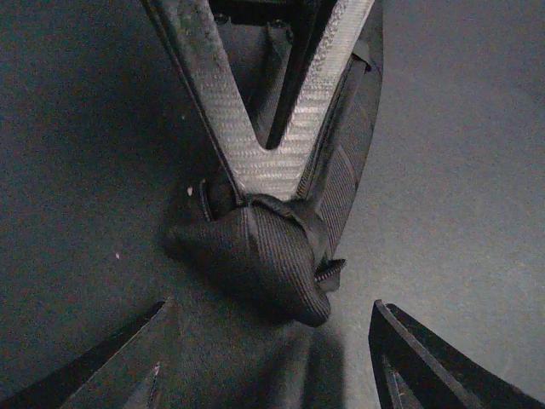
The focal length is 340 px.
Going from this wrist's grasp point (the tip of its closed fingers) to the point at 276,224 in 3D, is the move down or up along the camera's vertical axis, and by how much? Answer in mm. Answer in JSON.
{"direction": "up", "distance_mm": 29}

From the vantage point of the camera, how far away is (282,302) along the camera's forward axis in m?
0.092

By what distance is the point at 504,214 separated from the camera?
14.3 centimetres

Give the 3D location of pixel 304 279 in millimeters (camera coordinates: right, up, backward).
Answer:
(8, -19, -88)

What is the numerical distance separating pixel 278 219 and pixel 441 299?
0.075 m

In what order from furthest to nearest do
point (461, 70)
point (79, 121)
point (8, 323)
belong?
point (461, 70)
point (79, 121)
point (8, 323)

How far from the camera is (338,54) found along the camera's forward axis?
0.275 ft

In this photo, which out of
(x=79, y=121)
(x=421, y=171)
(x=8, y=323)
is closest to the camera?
(x=8, y=323)

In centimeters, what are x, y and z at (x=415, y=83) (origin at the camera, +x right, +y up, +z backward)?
(7.1, 6.2, -16.5)

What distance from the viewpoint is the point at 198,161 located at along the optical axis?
0.125 m

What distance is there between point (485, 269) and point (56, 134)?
169 millimetres

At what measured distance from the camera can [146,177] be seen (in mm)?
118

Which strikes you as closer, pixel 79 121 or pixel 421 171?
pixel 79 121

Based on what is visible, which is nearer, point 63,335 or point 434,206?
point 63,335

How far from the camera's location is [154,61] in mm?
140

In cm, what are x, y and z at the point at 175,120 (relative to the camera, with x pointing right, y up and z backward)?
(-3.8, 3.4, -13.0)

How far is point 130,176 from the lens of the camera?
0.117 m

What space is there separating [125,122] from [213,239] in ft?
0.219

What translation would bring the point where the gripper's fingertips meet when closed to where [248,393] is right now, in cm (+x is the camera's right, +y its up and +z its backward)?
(-0.8, -2.1, -0.1)

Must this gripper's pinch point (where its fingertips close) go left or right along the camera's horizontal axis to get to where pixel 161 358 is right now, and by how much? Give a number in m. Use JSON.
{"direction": "left", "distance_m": 0.031}

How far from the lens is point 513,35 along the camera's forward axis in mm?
202

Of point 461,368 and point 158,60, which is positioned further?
point 158,60

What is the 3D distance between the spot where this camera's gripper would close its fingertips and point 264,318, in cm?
1.2

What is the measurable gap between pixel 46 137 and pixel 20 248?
0.134 feet

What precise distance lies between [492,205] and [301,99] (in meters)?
0.109

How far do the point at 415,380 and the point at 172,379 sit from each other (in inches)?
2.56

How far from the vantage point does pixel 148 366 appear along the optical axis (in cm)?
8.2
